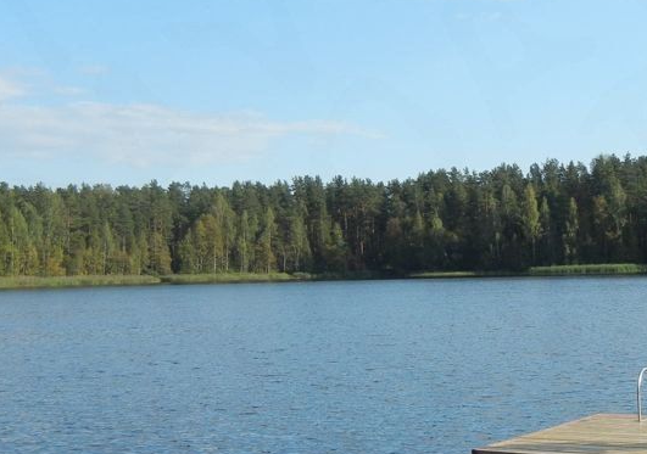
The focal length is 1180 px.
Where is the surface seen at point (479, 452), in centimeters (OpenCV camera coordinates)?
(216, 310, 1618)

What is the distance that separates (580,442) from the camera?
631 inches

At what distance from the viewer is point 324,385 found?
32.1 meters

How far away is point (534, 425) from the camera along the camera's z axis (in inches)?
895

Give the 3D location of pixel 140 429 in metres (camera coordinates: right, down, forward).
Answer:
(-3.73, 4.19, 25.24)

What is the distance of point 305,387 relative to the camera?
31804mm

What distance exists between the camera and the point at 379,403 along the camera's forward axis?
27355 mm

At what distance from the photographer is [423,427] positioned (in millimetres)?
23260

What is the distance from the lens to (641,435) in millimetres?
16373

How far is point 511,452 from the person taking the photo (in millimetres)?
15822

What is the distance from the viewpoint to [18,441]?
2416 cm
